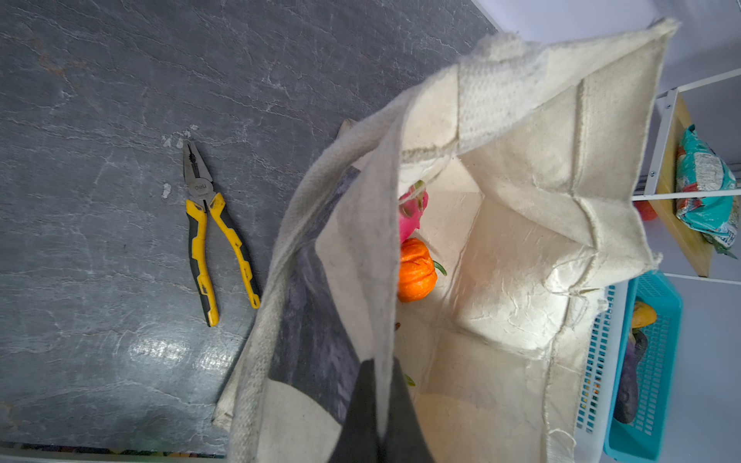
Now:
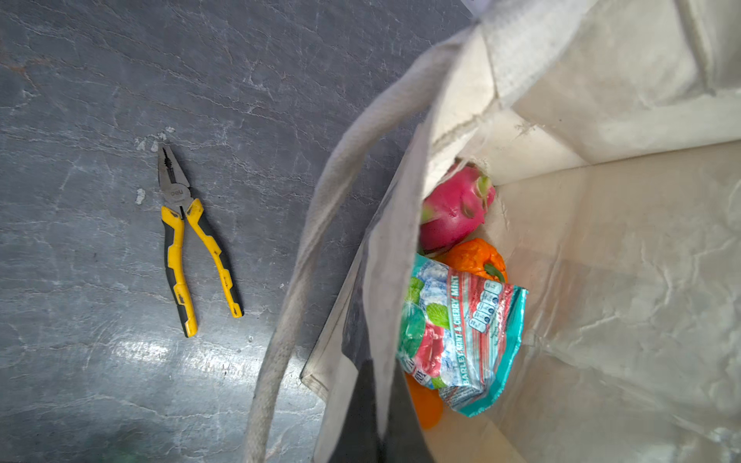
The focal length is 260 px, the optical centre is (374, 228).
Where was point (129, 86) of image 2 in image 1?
[157, 86]
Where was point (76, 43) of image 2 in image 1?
[109, 47]
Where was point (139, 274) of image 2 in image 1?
[164, 265]
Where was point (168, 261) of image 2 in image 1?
[192, 252]
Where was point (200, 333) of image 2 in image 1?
[221, 324]
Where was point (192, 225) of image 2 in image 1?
[215, 219]
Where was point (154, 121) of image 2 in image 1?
[180, 119]
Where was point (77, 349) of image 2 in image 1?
[108, 336]
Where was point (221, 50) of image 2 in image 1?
[242, 52]
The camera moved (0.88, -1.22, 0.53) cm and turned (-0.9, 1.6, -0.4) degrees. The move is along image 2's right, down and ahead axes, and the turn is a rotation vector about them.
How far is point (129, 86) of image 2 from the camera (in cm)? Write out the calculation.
Match in image 1: (157, 86)
Lens distortion: small, but non-square pixels can throw off triangulation
Depth ≈ 25.0 cm
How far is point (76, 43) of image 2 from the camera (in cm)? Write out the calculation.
Match in image 1: (109, 47)
Lens distortion: small, but non-square pixels can throw off triangulation
Depth ≈ 23.3 cm
